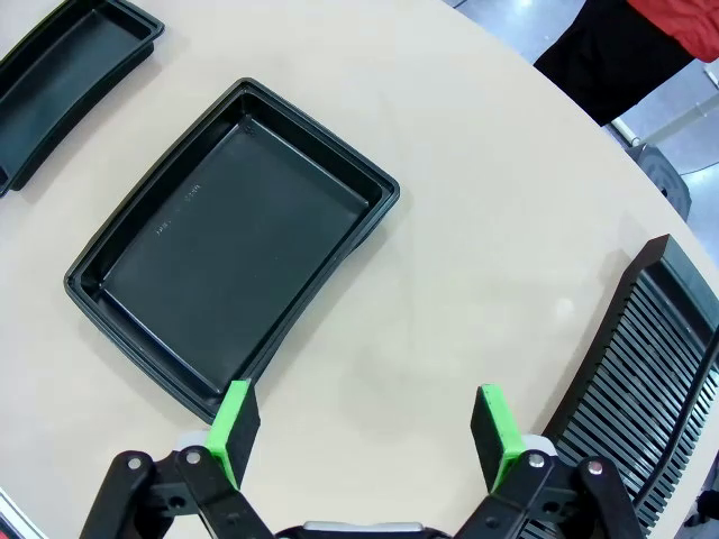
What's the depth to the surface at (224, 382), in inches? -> Depth: 9.6 inches.
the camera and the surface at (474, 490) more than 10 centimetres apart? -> yes
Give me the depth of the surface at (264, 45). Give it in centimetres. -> The surface at (264, 45) sits about 28.8 centimetres away.
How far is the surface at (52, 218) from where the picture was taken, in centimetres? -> Roughly 24.1 centimetres from the viewpoint.
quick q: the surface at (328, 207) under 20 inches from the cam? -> yes
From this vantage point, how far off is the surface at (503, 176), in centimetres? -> 30.0 centimetres.
